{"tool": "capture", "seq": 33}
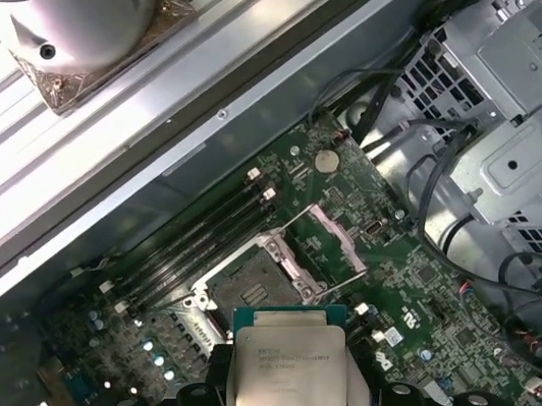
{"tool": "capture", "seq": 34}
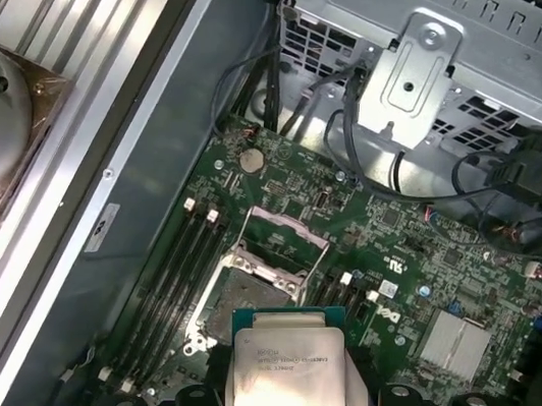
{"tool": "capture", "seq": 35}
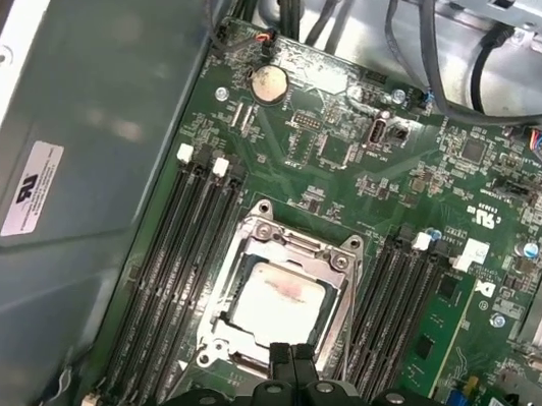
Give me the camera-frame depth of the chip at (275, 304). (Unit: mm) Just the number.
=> 223
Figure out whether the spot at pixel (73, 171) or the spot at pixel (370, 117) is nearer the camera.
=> spot at pixel (73, 171)
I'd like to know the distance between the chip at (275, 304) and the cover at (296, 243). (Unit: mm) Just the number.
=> 36
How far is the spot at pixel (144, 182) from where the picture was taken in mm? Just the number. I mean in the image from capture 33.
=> 189
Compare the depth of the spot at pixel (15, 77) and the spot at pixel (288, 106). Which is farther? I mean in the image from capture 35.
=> spot at pixel (288, 106)
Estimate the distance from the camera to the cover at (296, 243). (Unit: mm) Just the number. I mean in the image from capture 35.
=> 226
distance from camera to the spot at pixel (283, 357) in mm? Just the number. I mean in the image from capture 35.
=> 142
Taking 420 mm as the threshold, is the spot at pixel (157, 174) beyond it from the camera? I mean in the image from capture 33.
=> No.
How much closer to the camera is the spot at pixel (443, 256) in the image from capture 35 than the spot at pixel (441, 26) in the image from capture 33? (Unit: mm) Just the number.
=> 39
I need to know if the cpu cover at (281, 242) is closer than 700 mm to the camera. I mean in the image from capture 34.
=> Yes.
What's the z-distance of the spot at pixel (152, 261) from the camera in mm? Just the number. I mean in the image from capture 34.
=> 328
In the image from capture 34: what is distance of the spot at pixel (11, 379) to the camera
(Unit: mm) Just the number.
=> 179
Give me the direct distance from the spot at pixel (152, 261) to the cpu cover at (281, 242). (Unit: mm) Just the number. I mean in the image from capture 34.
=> 107
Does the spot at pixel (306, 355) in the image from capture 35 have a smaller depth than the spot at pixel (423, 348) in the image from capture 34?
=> Yes.
